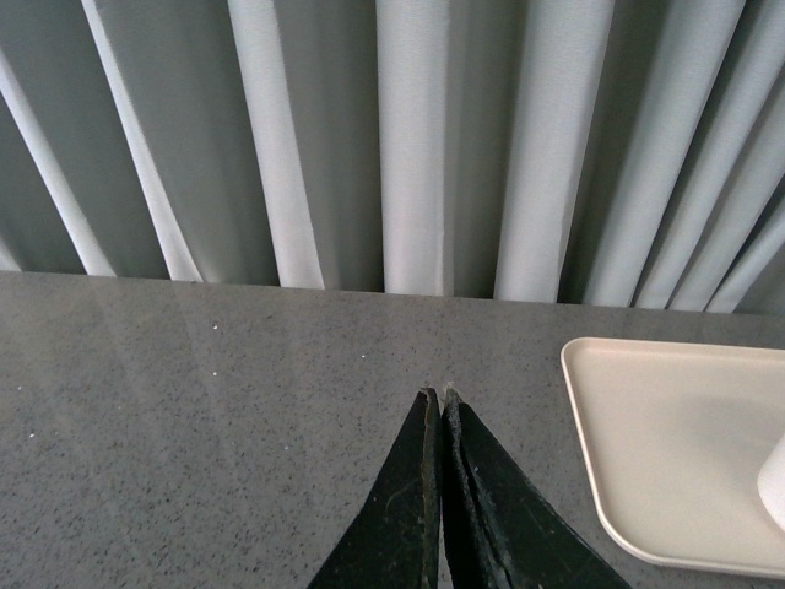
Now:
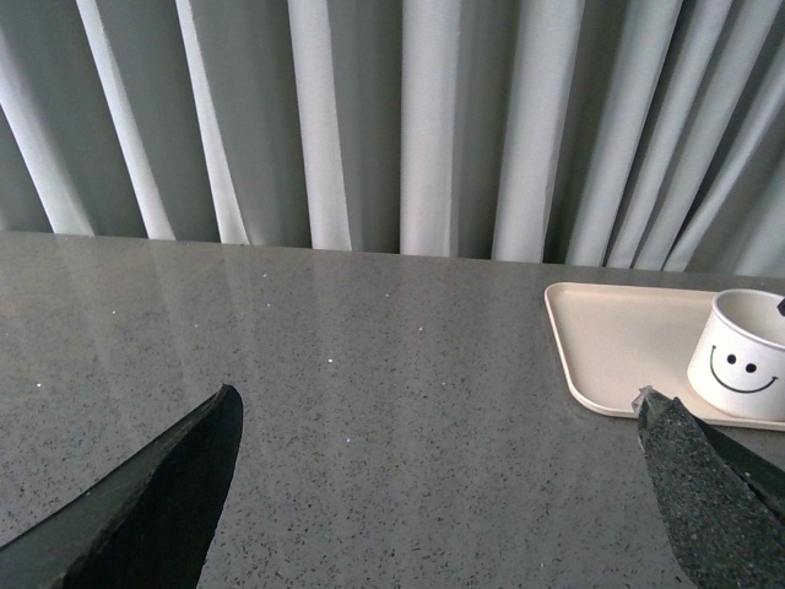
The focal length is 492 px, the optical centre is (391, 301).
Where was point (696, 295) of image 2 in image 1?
[753, 351]
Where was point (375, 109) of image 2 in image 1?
[346, 121]
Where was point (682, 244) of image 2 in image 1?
[733, 281]
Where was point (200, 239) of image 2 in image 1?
[145, 276]
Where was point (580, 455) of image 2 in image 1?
out of view
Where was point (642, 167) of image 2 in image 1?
[686, 191]
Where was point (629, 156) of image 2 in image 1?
[671, 178]
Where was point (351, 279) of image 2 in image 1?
[321, 331]
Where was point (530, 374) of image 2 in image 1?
[545, 486]
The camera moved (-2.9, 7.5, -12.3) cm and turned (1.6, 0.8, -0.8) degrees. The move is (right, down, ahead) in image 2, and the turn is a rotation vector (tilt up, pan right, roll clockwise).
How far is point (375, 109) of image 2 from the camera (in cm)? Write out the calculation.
Match in image 1: (346, 121)
Lens distortion: small
Without the rotation = (346, 121) rotated by (-1.6, -0.8, 0.8) degrees = (342, 136)
Parallax in x = 342 − 375 = -33 px
Pixels from centre = 342 − 391 = -49 px
Depth = (focal length × move right − pixels from centre × move ahead) ÷ parallax = (492 × (-2.9) − (-49) × (-12.3)) ÷ (-33) = (-1426.8 − 602.7) ÷ (-33) = -2029.5 ÷ (-33) = 61.5 cm
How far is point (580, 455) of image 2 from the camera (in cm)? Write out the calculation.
Match in image 1: out of view, so can't triangulate
Depth by eye ≈ 38.7 cm
